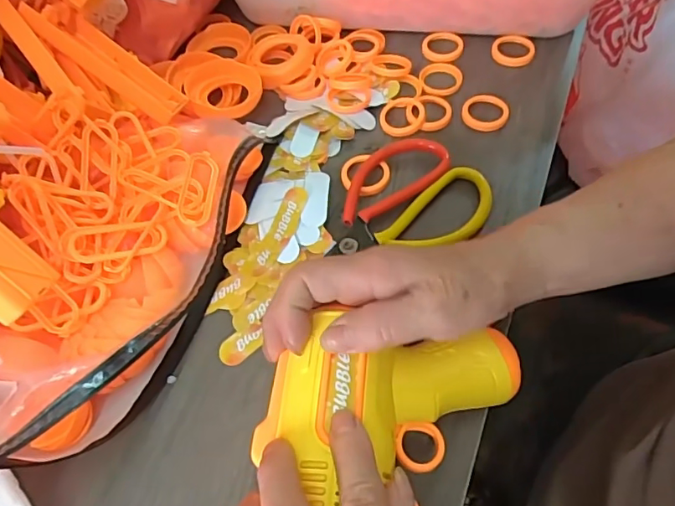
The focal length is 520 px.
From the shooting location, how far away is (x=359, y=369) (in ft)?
0.80

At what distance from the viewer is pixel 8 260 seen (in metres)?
0.24

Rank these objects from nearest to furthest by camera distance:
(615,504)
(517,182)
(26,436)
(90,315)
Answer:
1. (26,436)
2. (615,504)
3. (90,315)
4. (517,182)

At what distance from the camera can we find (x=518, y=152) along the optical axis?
15.09 inches

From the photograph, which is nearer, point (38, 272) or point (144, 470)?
point (38, 272)

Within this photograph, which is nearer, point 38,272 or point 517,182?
point 38,272

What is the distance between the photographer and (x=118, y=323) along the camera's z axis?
0.29 metres

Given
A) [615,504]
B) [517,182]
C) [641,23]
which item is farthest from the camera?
[641,23]

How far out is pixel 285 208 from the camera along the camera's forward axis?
0.36 metres

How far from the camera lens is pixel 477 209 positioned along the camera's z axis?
35.3 cm

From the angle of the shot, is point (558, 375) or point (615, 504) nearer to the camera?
point (615, 504)

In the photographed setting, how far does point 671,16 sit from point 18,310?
562mm

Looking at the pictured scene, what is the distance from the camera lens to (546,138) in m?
0.39

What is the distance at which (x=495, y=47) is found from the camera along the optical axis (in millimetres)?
442

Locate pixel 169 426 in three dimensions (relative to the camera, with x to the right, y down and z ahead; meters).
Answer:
(-0.093, 0.097, 0.290)

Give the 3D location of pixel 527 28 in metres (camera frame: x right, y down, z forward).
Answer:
(0.157, -0.185, 0.430)

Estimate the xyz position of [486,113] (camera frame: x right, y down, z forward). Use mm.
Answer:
(115, -108, 403)

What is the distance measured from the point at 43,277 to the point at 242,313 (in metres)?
0.11

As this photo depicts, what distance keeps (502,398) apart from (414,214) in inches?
5.28

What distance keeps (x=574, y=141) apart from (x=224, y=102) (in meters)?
0.46

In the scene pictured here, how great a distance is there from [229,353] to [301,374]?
82mm

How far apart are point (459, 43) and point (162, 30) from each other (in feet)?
0.81

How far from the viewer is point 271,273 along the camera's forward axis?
335mm
